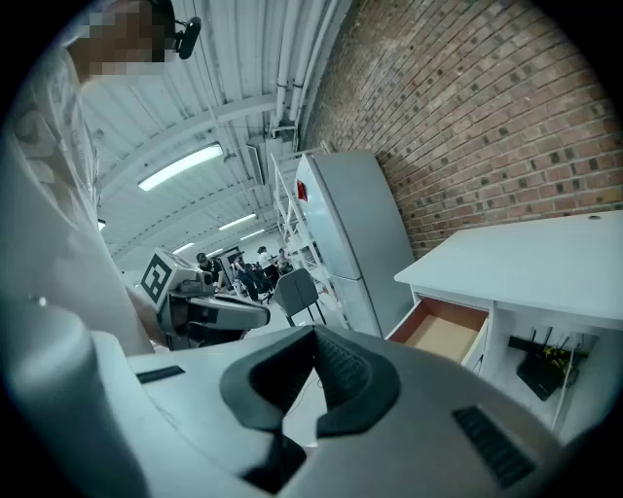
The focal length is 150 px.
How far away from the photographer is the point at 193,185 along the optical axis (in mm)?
2301

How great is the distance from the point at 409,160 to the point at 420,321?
963 mm

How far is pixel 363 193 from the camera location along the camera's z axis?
90.3 cm

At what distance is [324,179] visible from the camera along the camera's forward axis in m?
0.835

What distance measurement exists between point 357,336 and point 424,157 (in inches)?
42.46

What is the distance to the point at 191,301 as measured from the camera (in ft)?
0.505

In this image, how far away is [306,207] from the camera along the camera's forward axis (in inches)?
45.84

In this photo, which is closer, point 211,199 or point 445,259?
point 445,259

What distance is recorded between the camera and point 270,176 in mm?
2856

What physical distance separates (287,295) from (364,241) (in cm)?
82.3

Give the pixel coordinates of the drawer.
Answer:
[447,330]

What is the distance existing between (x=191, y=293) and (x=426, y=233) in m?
1.226

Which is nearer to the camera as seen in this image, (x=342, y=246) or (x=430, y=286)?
(x=430, y=286)

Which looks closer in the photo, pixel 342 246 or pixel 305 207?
pixel 342 246

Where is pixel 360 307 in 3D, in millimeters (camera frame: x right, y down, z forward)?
(328, 376, 966)

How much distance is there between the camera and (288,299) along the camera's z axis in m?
1.306

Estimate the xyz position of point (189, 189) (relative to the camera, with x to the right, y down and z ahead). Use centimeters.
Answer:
(-252.8, -132.3, 233.7)

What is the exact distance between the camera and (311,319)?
1911 millimetres
